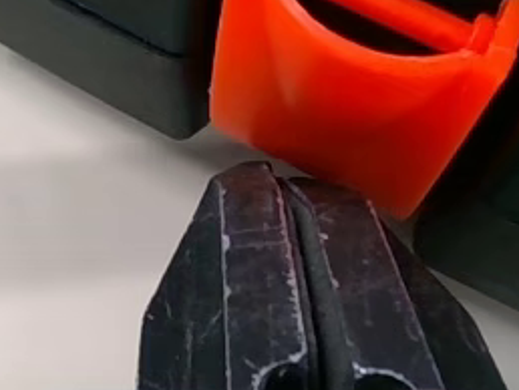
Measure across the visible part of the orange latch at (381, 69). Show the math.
Real size ≈ 2.6 cm
Edge pixels: (221, 0), (483, 114)
Size in pixels = √((483 − 221)² + (114 − 0)²) = 286 px
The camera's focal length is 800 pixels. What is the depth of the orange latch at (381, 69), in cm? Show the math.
Depth = focal length × real size / size in pixels = 800 × 2.6 / 286 = 7.3 cm
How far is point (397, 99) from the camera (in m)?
0.070
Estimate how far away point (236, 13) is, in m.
0.075
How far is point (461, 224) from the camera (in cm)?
8.9
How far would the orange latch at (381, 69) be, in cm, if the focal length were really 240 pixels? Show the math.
Depth = focal length × real size / size in pixels = 240 × 2.6 / 286 = 2.2 cm
